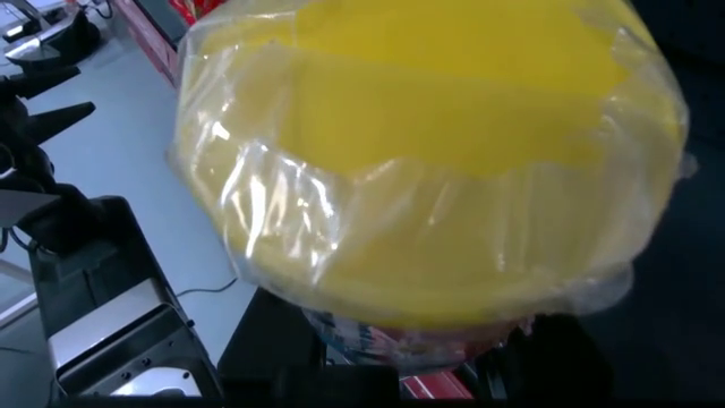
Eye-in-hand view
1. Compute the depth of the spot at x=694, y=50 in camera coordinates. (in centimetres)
It's roughly 29.7 cm from the lens.
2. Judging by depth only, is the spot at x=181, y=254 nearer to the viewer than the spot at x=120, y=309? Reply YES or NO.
NO
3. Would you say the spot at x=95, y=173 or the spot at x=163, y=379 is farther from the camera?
The spot at x=95, y=173 is deeper.
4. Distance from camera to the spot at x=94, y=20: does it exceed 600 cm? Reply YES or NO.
NO
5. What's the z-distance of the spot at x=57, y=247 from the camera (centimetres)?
About 53.9 cm.
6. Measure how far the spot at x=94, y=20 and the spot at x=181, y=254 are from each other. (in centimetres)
About 215.5 cm apart.
